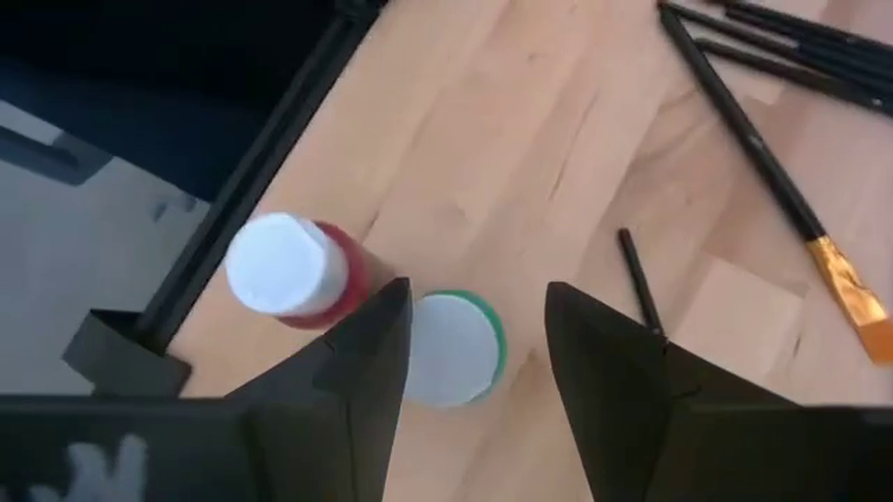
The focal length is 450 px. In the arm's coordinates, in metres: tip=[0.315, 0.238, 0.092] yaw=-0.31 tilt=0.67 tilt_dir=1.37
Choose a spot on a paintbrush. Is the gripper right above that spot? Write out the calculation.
Paintbrush: pixel (860, 304)
Going straight down, the gripper lands at: (486, 330)
Gap right in the picture ≈ 0.159 m
Gap up in the picture ≈ 0.021 m
Picture right, in the arm's axes = (cos(yaw), sin(yaw)) = (cos(-0.31), sin(-0.31)) = (0.952, -0.305)
Picture up, in the arm's axes = (-sin(yaw), cos(yaw)) = (0.305, 0.952)
Move = gap right × picture right + gap up × picture up = 0.159 × (0.952, -0.305) + 0.021 × (0.305, 0.952) = (0.158, -0.029) m
New position = tip + move = (0.315, 0.238) + (0.158, -0.029) = (0.473, 0.209) m
Length of the move = √(0.158² + (-0.029)²) = 0.161 m
Lined up (within 0.02 m)? 0.161 ≥ 0.02, so no
